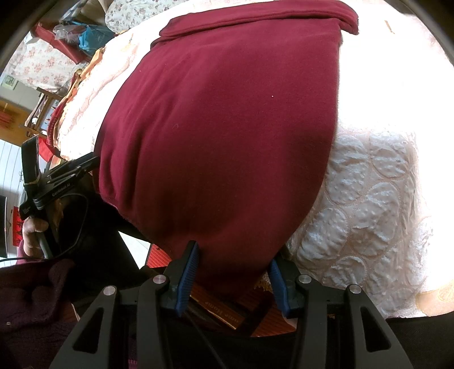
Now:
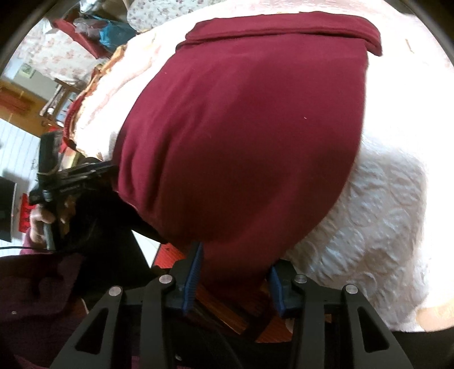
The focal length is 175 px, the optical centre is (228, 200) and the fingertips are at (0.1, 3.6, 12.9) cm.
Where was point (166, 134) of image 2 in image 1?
[138, 130]
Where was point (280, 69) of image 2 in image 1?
[250, 53]
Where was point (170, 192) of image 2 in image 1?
[145, 187]
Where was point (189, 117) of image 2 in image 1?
[159, 110]
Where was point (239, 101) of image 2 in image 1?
[208, 90]
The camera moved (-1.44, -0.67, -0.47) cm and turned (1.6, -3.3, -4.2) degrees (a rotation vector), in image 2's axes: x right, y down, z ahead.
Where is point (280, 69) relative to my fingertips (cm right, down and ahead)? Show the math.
Match in image 1: (250, 53)
Lens distortion: too large to triangulate
Depth by eye ≈ 13.3 cm
Right of the camera ≈ 5.2 cm
Down from the camera ≈ -13.1 cm
Offset = (right, down, depth) - fingertips = (5.2, -13.1, 13.3) - (0.1, 3.6, 12.9) = (5.1, -16.7, 0.4) cm
Between the fingers? no
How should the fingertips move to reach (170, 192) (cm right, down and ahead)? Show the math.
Match in image 1: (145, 187)
Lens distortion: too large to triangulate
Depth by eye ≈ 16.9 cm
Right of the camera ≈ -5.8 cm
Down from the camera ≈ -0.8 cm
Offset = (right, down, depth) - fingertips = (-5.8, -0.8, 16.9) - (0.1, 3.6, 12.9) = (-5.9, -4.4, 4.0) cm
Between the fingers? no
